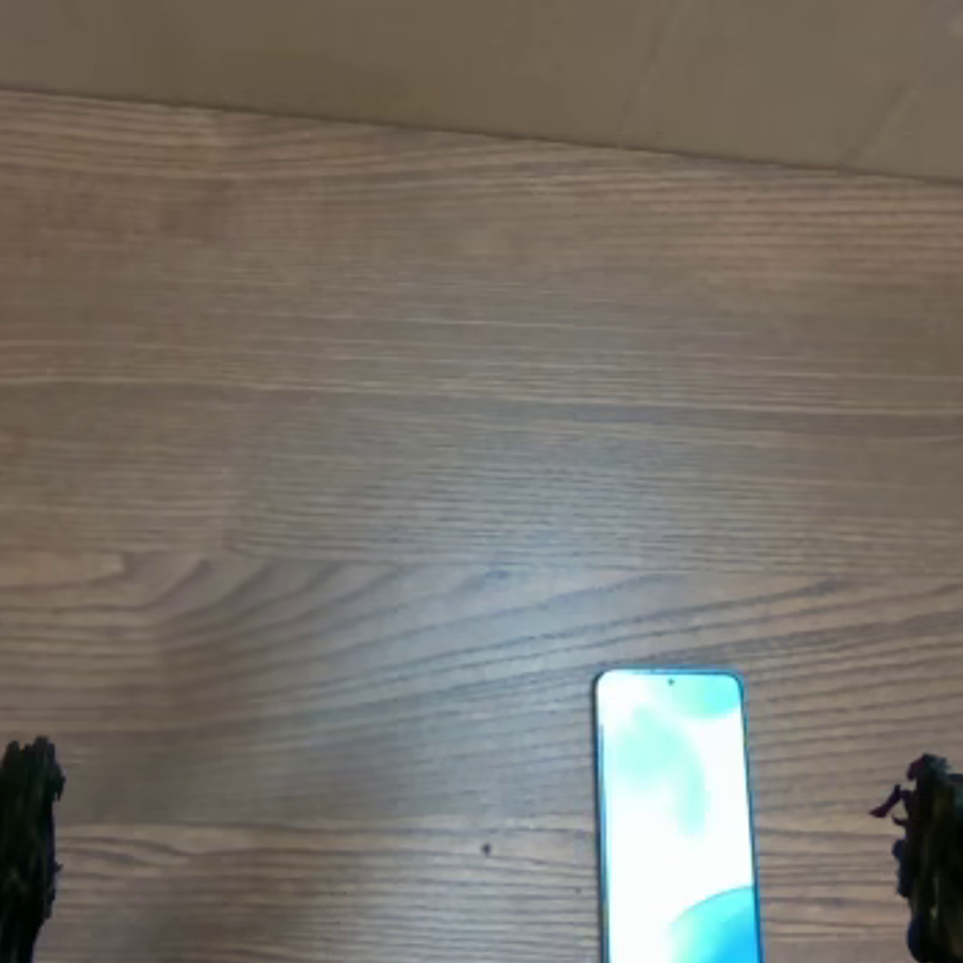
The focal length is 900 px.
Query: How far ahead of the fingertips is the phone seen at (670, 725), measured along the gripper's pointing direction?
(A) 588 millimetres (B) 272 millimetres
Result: B
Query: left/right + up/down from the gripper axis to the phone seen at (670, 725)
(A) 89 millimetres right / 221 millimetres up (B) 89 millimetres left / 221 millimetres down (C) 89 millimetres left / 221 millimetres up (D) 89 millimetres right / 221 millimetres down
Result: D
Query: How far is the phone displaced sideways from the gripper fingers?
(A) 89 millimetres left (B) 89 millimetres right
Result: B
